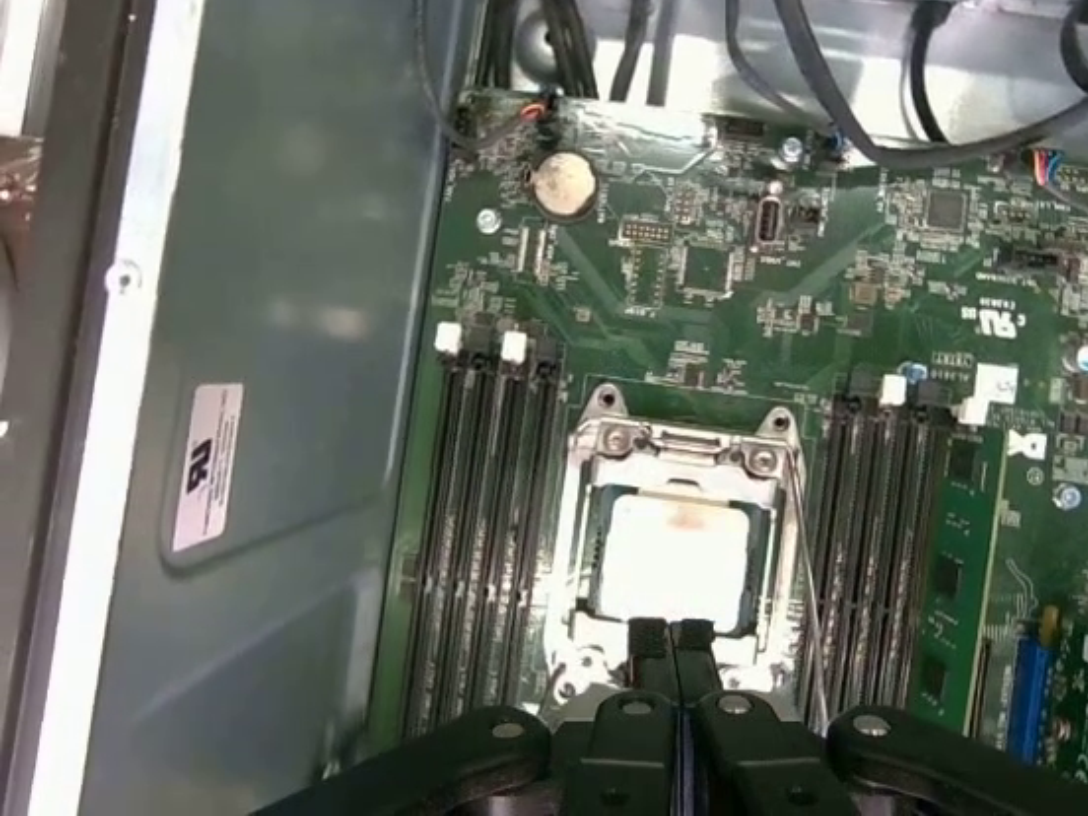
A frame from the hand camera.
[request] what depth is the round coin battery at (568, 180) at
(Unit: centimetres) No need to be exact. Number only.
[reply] 25
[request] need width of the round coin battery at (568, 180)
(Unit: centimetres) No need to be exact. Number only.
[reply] 2
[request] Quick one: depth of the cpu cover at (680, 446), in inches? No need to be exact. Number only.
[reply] 10
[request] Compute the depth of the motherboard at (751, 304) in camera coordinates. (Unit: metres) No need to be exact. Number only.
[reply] 0.25
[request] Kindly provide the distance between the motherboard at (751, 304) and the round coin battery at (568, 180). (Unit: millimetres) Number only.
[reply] 71
